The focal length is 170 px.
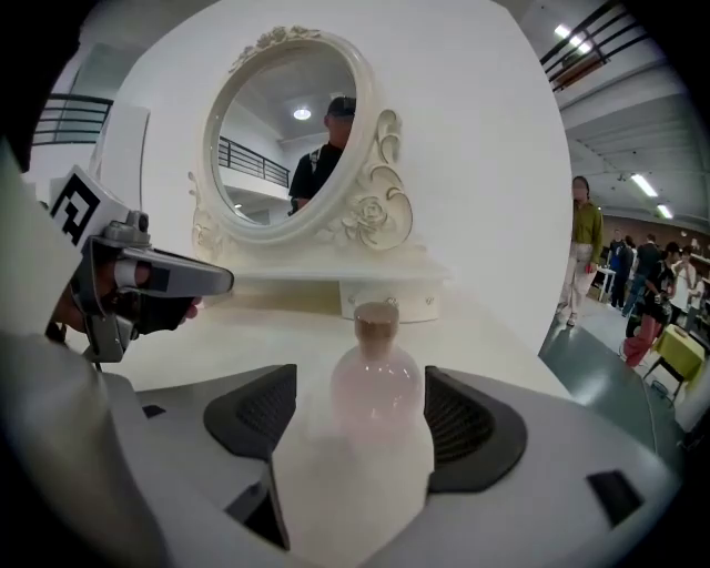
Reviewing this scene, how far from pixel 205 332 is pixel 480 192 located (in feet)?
2.151

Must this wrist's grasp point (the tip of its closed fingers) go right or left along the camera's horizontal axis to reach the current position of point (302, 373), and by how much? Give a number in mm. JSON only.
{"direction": "left", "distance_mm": 58}

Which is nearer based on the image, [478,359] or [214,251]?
[478,359]

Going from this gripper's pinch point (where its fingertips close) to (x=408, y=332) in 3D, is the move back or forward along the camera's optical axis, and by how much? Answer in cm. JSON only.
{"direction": "forward", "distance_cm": 14.8}

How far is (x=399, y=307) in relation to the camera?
26.1 cm

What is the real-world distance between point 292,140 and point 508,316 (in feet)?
21.169

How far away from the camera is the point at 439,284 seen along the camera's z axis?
0.830ft

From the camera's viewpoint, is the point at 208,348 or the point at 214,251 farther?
the point at 214,251

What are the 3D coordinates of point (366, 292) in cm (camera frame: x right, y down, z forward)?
(1.7, 1.1, 26.7)

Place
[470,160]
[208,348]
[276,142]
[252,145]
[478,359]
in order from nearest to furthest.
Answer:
[478,359] → [208,348] → [470,160] → [252,145] → [276,142]

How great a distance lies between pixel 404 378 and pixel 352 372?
0.124 feet

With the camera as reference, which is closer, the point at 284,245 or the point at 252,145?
the point at 284,245

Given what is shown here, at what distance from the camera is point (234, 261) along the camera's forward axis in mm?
416

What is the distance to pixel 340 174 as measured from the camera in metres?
0.304

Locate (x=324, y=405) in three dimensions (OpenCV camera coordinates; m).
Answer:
(-0.031, 0.118, 0.144)

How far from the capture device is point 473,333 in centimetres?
23.6

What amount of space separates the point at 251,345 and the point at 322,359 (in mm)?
127

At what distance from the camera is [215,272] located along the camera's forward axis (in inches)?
5.06

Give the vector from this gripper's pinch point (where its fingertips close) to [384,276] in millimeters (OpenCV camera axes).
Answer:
(49, -66, 138)

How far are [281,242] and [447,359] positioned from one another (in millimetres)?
398

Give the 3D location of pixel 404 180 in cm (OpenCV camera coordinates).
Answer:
(9.8, -21.4, 30.3)

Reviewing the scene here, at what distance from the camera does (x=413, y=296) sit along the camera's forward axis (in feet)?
0.841

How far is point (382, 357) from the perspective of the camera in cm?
10.8

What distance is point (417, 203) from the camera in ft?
1.035

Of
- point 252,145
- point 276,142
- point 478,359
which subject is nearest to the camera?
point 478,359

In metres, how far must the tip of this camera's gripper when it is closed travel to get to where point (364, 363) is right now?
0.015

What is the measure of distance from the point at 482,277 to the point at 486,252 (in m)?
0.063
